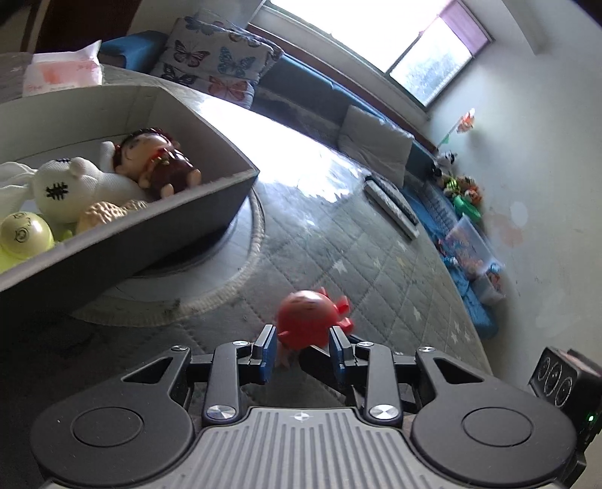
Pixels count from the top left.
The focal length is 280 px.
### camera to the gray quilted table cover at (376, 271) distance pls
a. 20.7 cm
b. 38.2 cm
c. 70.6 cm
b

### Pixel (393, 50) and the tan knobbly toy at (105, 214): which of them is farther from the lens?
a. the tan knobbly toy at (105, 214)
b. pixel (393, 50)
b

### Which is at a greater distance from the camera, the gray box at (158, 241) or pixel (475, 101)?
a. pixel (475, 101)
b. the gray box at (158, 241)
a

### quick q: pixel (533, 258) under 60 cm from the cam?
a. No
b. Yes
a

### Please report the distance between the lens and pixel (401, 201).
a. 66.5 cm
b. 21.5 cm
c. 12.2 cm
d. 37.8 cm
a

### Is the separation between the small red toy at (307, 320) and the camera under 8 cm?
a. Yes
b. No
b

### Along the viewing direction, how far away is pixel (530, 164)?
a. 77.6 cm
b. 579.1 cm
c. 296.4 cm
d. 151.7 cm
d

